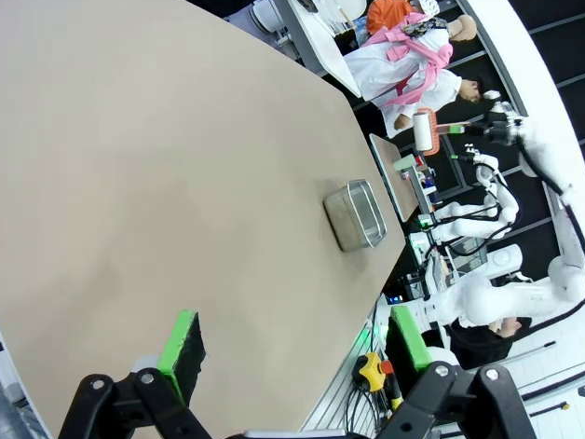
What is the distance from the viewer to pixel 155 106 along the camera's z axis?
312 mm

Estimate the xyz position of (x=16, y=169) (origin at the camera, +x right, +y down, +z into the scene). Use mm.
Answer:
(-184, -34, 170)

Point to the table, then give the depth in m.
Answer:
(133,181), 0.262 m

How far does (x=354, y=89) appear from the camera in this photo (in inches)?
60.06

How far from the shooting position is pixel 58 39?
220 millimetres

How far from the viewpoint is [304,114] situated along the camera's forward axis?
69.8 centimetres

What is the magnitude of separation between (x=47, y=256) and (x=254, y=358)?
0.21 m

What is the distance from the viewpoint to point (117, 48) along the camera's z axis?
0.29 m

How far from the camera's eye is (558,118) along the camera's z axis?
3354 mm

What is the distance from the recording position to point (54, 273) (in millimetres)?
177

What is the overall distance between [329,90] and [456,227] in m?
1.43

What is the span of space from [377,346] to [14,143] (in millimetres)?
1031

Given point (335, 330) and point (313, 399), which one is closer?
point (313, 399)

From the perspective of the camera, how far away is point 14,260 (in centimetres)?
15.5

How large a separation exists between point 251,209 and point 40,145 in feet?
0.82

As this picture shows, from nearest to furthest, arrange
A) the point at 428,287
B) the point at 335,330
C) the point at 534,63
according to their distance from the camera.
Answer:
the point at 335,330
the point at 428,287
the point at 534,63

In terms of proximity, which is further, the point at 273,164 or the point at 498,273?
the point at 498,273

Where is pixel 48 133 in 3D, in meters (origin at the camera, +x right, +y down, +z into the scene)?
(-0.181, -0.064, 0.200)
